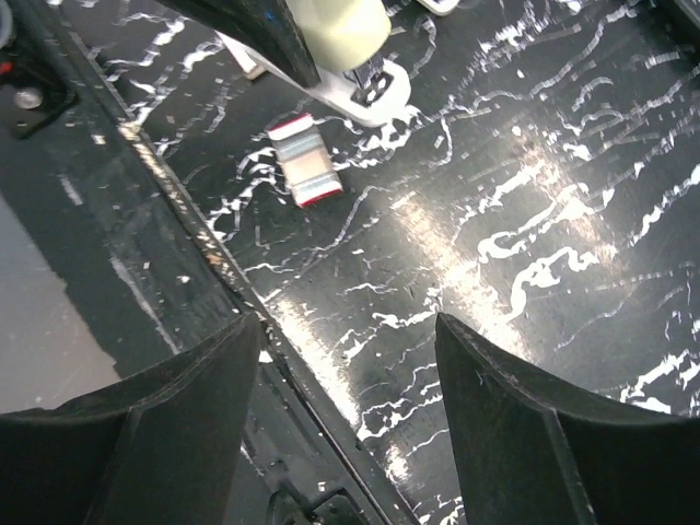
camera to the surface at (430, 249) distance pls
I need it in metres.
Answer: It's about 0.356 metres away.
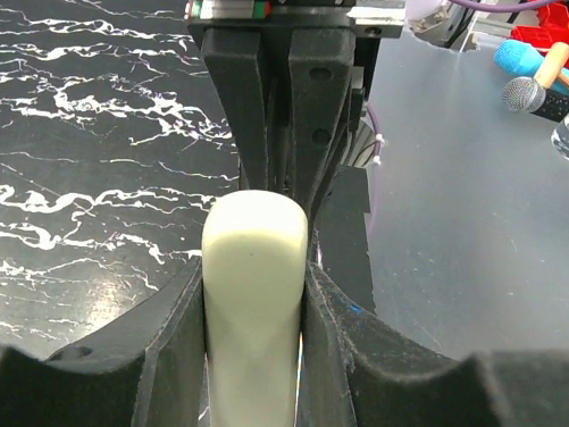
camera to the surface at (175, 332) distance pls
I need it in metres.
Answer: It's about 0.086 metres away.
